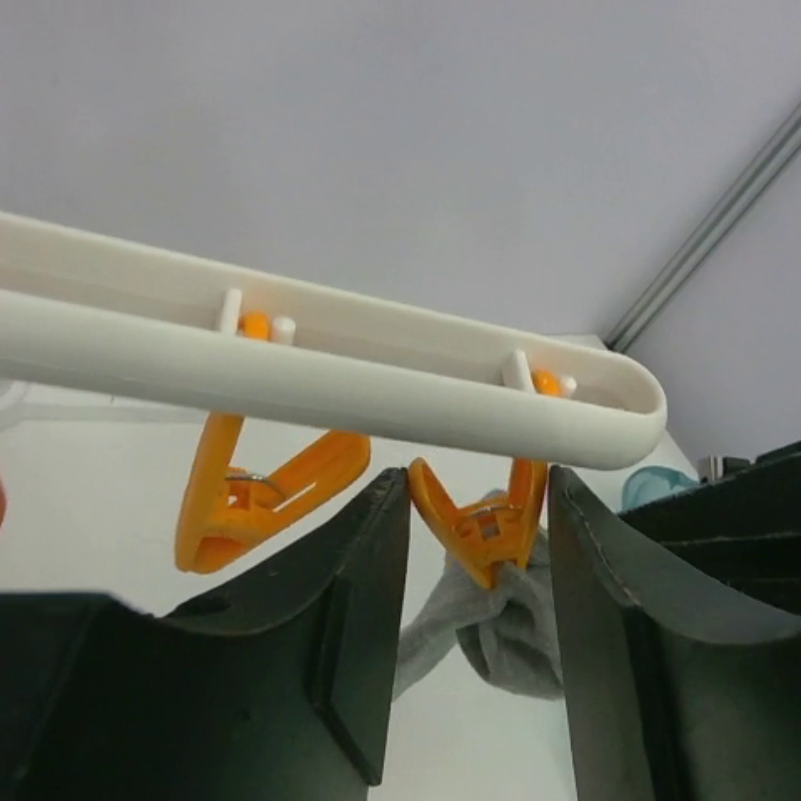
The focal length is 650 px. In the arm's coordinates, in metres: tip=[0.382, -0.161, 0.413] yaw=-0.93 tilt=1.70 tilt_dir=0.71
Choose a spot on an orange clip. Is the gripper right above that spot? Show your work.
Orange clip: pixel (489, 526)
Where the gripper would land: (476, 485)
Gap right in the picture ≈ 0.006 m
Gap up in the picture ≈ -0.005 m
Picture right, in the arm's axes = (cos(yaw), sin(yaw)) = (cos(-0.93), sin(-0.93)) = (0.598, -0.802)
Picture up, in the arm's axes = (-sin(yaw), cos(yaw)) = (0.802, 0.598)
Move = gap right · picture right + gap up · picture up = 0.006 · (0.598, -0.802) + (-0.005) · (0.802, 0.598) = (0.000, -0.008) m
Target = tip + move = (0.382, -0.161) + (0.000, -0.008) = (0.382, -0.169) m
Length of the move = √(0.000² + (-0.008)²) = 0.008 m
Lined up (within 0.02 m)? 0.008 < 0.02, so yes
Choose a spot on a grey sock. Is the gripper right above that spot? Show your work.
Grey sock: pixel (514, 643)
Where the gripper would land: (476, 485)
Gap right in the picture ≈ 0.032 m
Gap up in the picture ≈ -0.010 m
Picture right, in the arm's axes = (cos(yaw), sin(yaw)) = (cos(-0.93), sin(-0.93)) = (0.598, -0.802)
Picture up, in the arm's axes = (-sin(yaw), cos(yaw)) = (0.802, 0.598)
Move = gap right · picture right + gap up · picture up = 0.032 · (0.598, -0.802) + (-0.010) · (0.802, 0.598) = (0.011, -0.032) m
Target = tip + move = (0.382, -0.161) + (0.011, -0.032) = (0.393, -0.193) m
Length of the move = √(0.011² + (-0.032)²) = 0.034 m
Lined up (within 0.02 m)? 0.034 ≥ 0.02, so no
